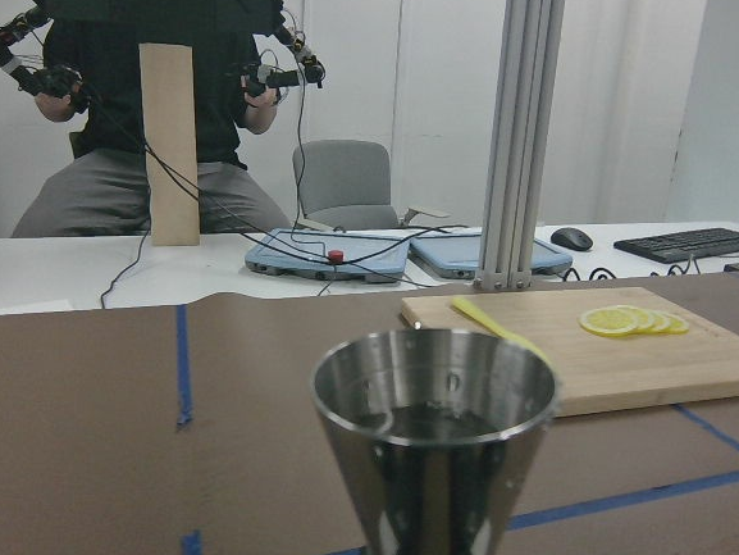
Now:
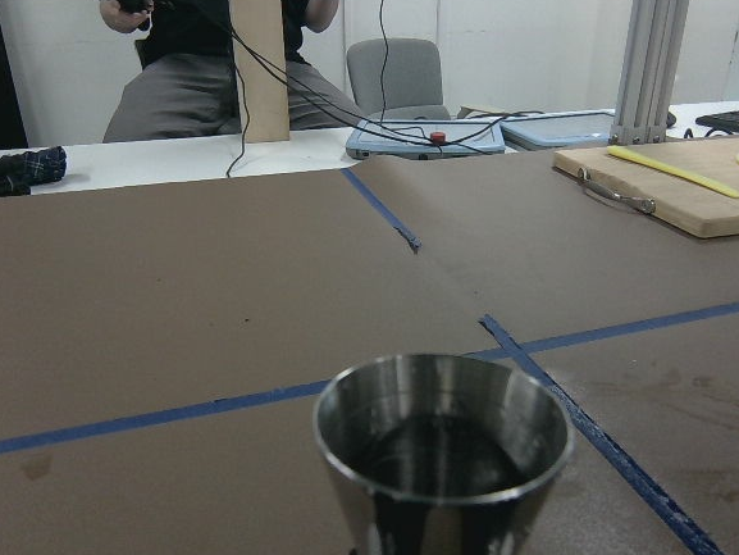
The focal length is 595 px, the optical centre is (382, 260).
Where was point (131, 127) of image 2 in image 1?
[43, 222]
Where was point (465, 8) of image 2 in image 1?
[421, 113]
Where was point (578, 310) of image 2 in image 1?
[302, 527]
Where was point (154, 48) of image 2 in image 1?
[86, 141]
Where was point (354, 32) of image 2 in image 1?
[309, 130]
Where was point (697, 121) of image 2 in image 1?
[615, 245]
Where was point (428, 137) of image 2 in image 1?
[326, 255]
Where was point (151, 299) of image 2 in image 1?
out of view
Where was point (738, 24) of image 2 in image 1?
[677, 145]
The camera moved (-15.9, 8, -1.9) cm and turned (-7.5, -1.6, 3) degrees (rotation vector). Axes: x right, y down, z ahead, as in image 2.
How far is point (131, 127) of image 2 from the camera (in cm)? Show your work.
Match in image 1: (43, 222)
Lens distortion: small
With the camera's turn undone = (43, 222) rotated by (7.5, 1.6, -3) degrees = (56, 161)
Shift in x = 56 - 131 = -75 px
Pixels from centre = 56 - 382 = -326 px
Depth = (focal length * move right - pixels from centre * move ahead) / shift = (595 * (-15.9) - (-326) * (-1.9)) / (-75) = (-9460.5 - 619.4) / (-75) = -10079.9 / (-75) = 134.4 cm
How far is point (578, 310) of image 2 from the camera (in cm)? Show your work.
Match in image 1: (302, 527)
Lens distortion: small
With the camera's turn undone = (302, 527) rotated by (7.5, 1.6, -3) degrees = (334, 441)
Shift in x = 334 - 578 = -244 px
Pixels from centre = 334 - 382 = -48 px
Depth = (focal length * move right - pixels from centre * move ahead) / shift = (595 * (-15.9) - (-48) * (-1.9)) / (-244) = (-9460.5 - 91.2) / (-244) = -9551.7 / (-244) = 39.1 cm
